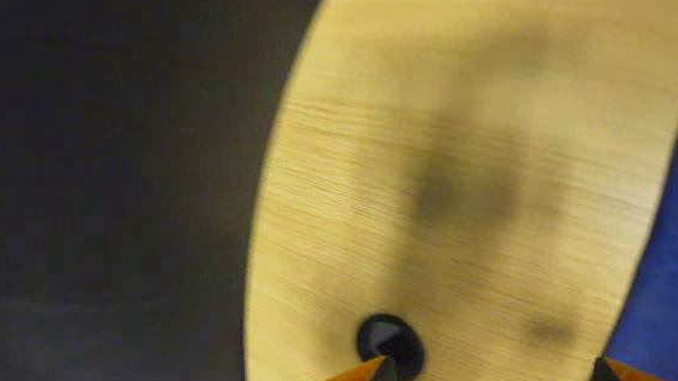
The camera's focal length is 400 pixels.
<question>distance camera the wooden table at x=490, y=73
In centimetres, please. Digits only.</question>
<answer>16.6</answer>
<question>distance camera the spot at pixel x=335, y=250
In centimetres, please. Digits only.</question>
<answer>21.3</answer>
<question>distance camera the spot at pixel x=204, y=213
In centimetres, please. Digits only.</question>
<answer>24.4</answer>
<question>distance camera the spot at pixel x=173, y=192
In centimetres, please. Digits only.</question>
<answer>22.7</answer>
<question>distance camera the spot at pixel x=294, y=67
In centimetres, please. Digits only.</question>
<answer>24.4</answer>
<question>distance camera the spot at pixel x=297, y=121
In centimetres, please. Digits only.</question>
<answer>23.7</answer>
